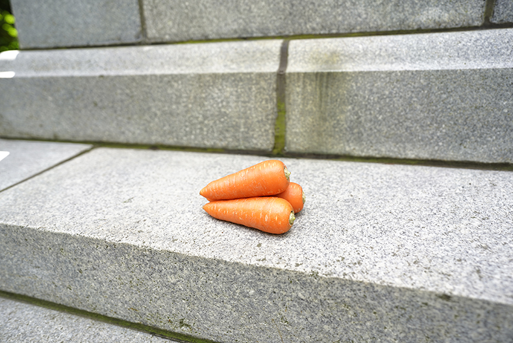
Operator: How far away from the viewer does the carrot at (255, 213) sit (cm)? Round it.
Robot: It's 60 centimeters away.
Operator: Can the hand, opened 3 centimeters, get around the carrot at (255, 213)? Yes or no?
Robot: no
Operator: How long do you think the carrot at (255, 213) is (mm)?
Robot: It comes to about 160 millimeters.
